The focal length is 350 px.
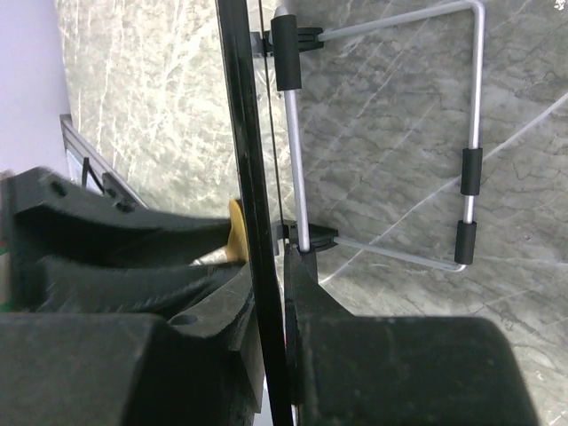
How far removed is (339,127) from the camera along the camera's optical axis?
0.255 m

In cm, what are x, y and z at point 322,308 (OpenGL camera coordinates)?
(0.7, -2.3, -8.1)

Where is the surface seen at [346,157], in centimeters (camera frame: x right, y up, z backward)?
(4.1, 4.0, -25.8)

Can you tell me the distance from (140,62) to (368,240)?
1.161ft

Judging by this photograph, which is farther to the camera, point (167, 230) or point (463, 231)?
point (463, 231)

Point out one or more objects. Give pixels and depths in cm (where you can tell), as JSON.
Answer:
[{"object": "eraser", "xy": [235, 232], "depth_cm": 19.5}, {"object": "bent wire stand", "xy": [475, 106]}]

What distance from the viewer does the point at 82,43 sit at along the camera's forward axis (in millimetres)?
526

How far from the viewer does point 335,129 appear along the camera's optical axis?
25.7 centimetres

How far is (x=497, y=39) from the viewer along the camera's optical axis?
6.85 inches

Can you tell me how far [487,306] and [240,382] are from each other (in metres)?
0.206

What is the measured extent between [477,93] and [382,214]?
3.90 inches

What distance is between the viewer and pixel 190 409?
44mm

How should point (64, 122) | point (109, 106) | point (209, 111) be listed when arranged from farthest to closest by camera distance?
1. point (64, 122)
2. point (109, 106)
3. point (209, 111)

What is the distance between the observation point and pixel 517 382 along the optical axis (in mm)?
30

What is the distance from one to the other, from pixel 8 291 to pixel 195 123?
0.965 ft

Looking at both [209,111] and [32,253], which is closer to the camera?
[32,253]

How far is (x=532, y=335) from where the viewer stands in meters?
0.204

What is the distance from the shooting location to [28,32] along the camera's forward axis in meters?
0.578
